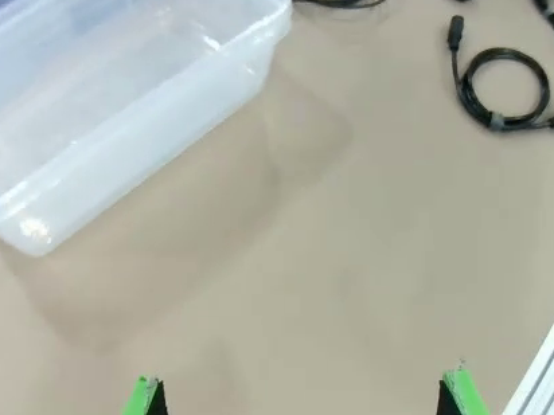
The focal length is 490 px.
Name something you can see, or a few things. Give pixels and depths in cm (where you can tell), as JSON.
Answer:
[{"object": "bin", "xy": [90, 77], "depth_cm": 48.7}, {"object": "cables", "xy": [506, 87]}]

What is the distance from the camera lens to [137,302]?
0.39 m

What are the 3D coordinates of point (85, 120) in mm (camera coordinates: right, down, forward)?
(-192, -91, 461)

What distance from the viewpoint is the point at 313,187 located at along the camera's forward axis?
451mm

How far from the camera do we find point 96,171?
351 mm

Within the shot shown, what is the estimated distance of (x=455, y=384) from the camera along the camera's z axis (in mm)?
123

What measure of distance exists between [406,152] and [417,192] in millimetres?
47

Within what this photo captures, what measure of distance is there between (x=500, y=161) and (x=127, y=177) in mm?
377

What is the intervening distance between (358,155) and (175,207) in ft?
0.60

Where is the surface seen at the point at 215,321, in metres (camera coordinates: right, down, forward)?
(-0.050, 0.092, 0.384)

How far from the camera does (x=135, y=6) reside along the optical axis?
1.652ft

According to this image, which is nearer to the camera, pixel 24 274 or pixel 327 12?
pixel 24 274

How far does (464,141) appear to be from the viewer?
493mm

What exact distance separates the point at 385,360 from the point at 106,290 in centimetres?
24.0

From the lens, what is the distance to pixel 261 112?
489mm

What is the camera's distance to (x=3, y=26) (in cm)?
39.4

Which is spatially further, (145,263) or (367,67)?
(367,67)

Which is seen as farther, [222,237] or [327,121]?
[327,121]
